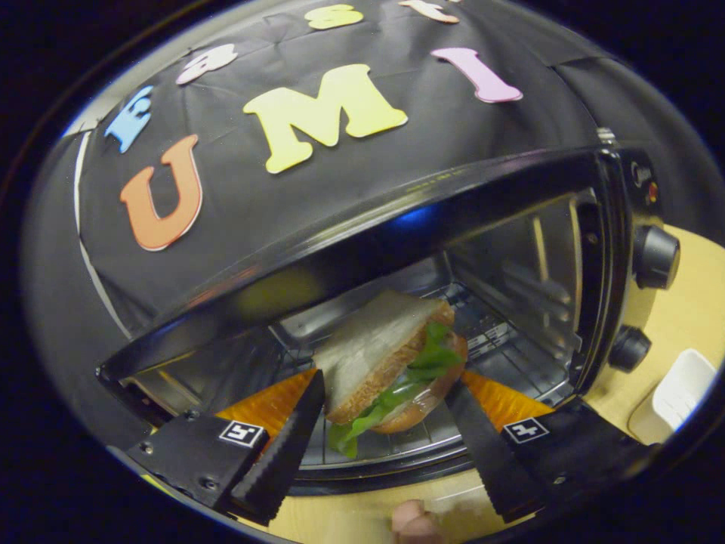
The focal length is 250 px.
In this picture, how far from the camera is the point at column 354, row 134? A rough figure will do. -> Around 45 cm
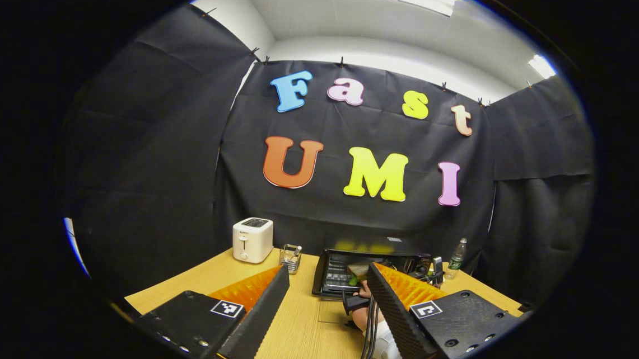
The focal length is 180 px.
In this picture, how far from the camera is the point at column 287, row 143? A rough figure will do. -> Around 93 cm
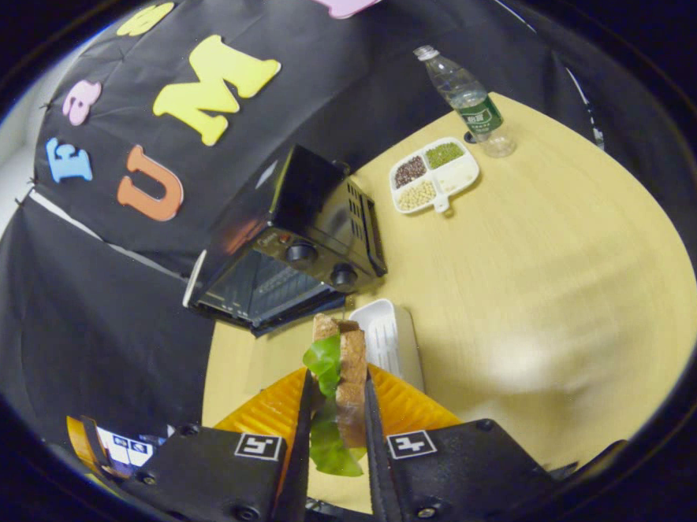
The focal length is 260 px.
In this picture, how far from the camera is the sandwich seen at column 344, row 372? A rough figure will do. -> Around 12 cm
